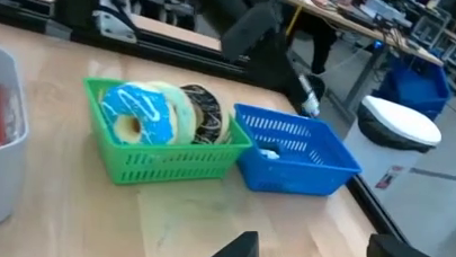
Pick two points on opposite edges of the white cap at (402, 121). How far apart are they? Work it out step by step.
Actual size ≈ 40.6 cm
Endpoints: (365, 107), (441, 136)
Apparent size = √((441 − 365)² + (136 − 107)²) = 81 px
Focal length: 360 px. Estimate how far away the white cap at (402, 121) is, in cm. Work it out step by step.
Distance from the camera = focal length × actual size ÷ apparent size = 360 × 40.6 ÷ 81 = 180.4 cm
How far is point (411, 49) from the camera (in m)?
2.682
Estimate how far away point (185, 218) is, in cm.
35.8
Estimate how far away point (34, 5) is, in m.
0.508
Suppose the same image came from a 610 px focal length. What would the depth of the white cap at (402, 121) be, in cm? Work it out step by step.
Distance from the camera = focal length × actual size ÷ apparent size = 610 × 40.6 ÷ 81 = 305.8 cm
